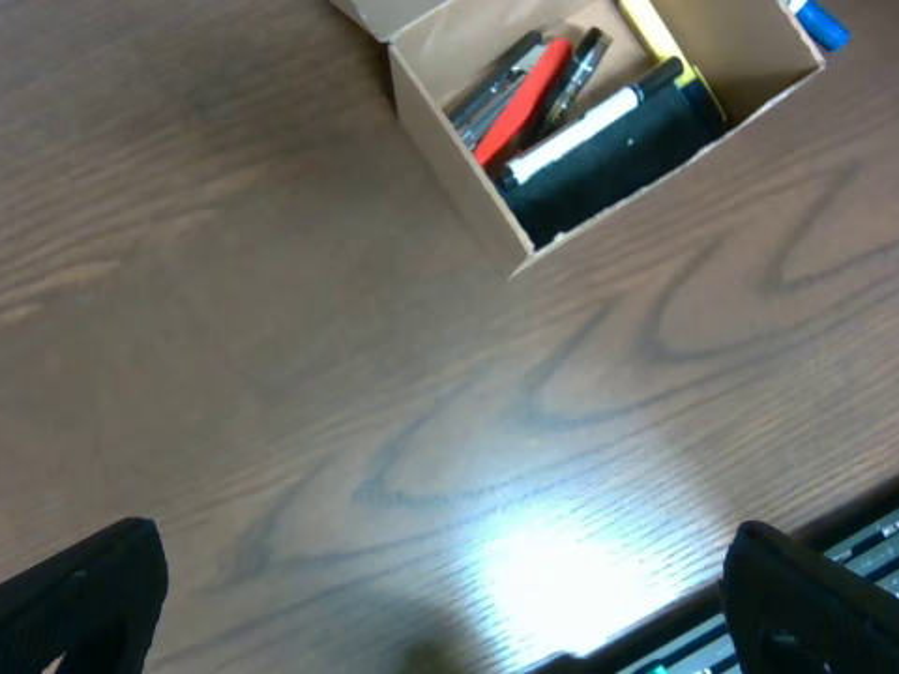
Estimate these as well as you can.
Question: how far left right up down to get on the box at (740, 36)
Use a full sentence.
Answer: To aim the arm at the box, jog it 0.174m right and 0.075m up.

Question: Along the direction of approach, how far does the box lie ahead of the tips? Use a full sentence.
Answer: The forward offset of the box from the gripper's fingertips along the gripper's axis is 0.319m.

